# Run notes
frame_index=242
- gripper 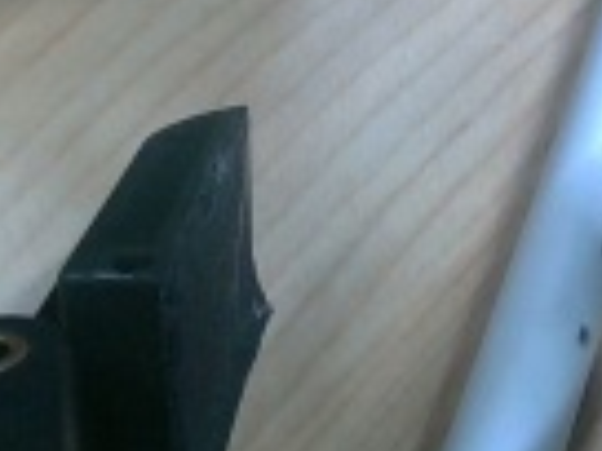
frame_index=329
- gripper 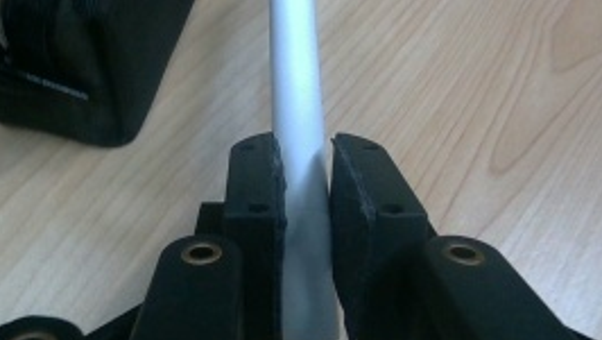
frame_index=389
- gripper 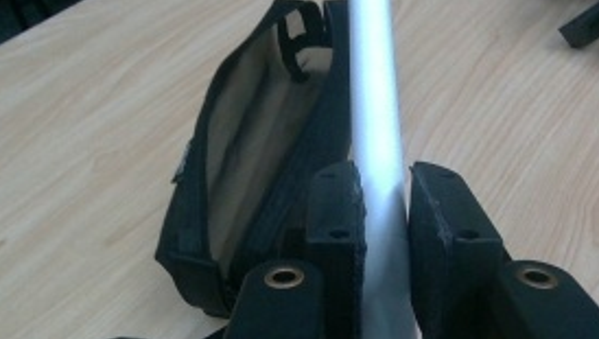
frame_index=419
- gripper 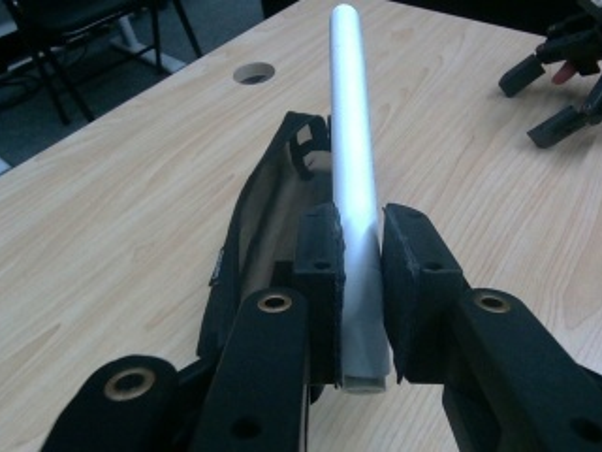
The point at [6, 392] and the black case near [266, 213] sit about 20 cm from each other.
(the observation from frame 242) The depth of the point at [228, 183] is 9 cm.
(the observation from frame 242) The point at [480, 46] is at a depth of 13 cm.
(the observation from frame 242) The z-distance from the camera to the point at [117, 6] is 14 cm.
